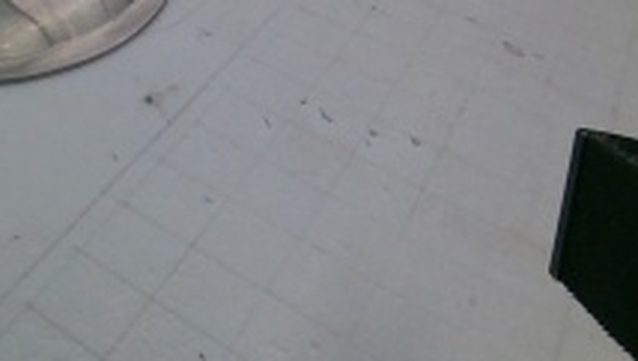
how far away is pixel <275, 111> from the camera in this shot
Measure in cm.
22.0 centimetres.

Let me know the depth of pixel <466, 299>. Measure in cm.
18.9 centimetres.

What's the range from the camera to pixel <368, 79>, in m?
0.242 metres.

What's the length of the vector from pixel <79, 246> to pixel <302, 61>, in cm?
11.2 centimetres.

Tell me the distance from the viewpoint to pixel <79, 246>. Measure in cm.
16.8 centimetres.

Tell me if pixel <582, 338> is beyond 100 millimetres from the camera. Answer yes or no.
Yes.

